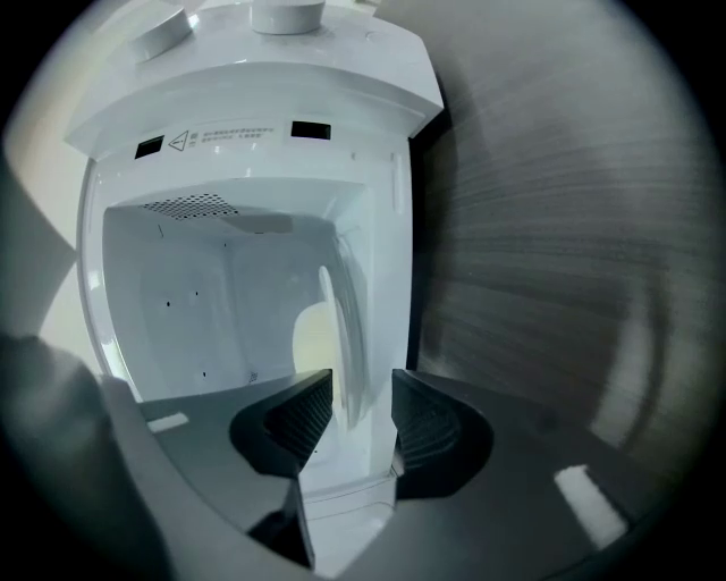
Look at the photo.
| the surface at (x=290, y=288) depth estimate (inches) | 11.5 |
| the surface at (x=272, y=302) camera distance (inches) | 11.5 |
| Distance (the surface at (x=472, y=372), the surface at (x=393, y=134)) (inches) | 6.1 |
